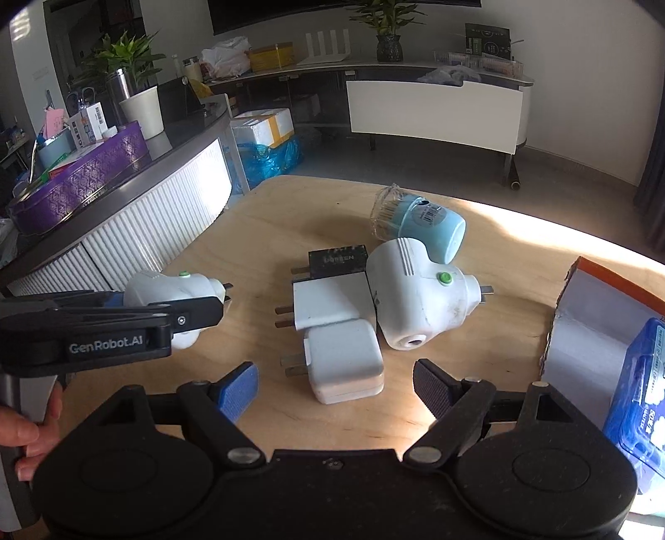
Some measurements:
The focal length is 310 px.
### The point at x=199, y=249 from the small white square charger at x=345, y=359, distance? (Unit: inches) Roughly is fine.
8 inches

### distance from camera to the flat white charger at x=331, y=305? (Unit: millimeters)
185 millimeters

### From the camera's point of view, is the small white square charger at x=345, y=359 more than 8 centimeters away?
yes

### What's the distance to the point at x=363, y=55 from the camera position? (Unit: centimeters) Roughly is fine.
106 centimeters

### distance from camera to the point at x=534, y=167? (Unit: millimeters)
1078 millimeters

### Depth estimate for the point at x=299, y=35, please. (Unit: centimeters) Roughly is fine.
108 centimeters

